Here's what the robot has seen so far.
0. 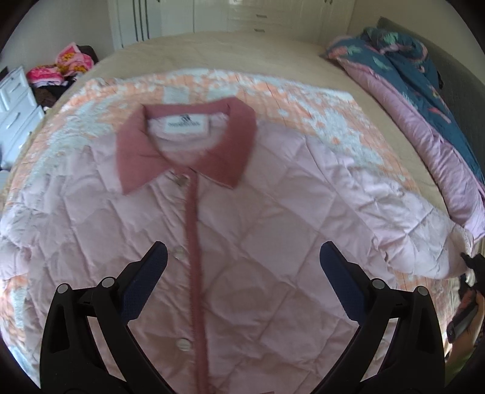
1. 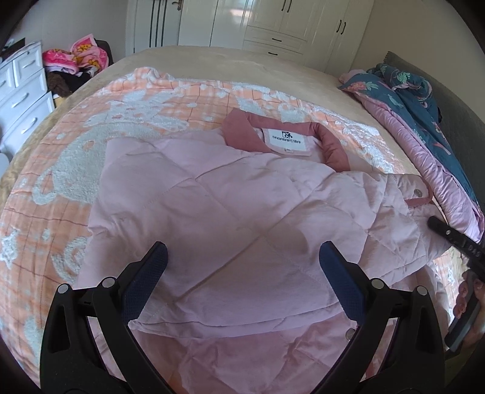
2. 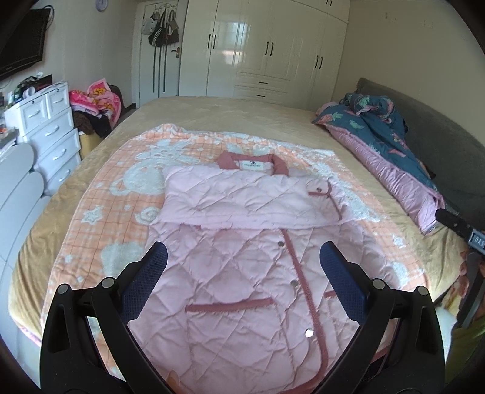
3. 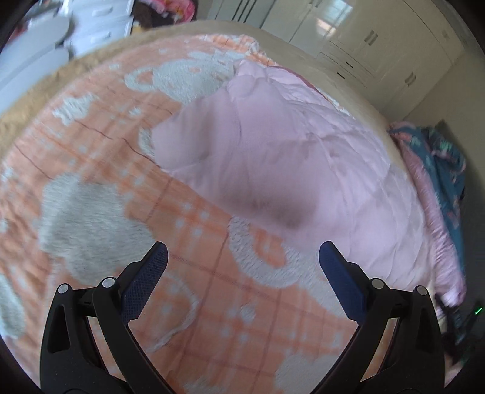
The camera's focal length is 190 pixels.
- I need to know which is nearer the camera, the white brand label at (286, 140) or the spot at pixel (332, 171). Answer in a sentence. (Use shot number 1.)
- Checking the white brand label at (286, 140) against the spot at pixel (332, 171), the one with less depth is the spot at pixel (332, 171).
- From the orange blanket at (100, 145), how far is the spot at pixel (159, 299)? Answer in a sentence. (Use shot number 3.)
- Measured point to point, the orange blanket at (100, 145) and the spot at pixel (159, 299) are 0.172 m apart.
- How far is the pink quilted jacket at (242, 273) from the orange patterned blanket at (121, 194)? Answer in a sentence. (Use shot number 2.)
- The distance from the pink quilted jacket at (242, 273) to the orange patterned blanket at (121, 194) is 0.386 m.
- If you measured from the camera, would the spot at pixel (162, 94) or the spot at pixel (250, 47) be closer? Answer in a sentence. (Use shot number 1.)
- Of the spot at pixel (162, 94) and the spot at pixel (250, 47), the camera is closer to the spot at pixel (162, 94).
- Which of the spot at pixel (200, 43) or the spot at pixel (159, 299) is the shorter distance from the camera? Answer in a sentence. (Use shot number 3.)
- The nearer to the camera, of the spot at pixel (200, 43) and the spot at pixel (159, 299), is the spot at pixel (159, 299).
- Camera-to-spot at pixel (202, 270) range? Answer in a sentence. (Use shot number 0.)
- Along the camera's viewing axis, the spot at pixel (202, 270) is 0.176 m out.
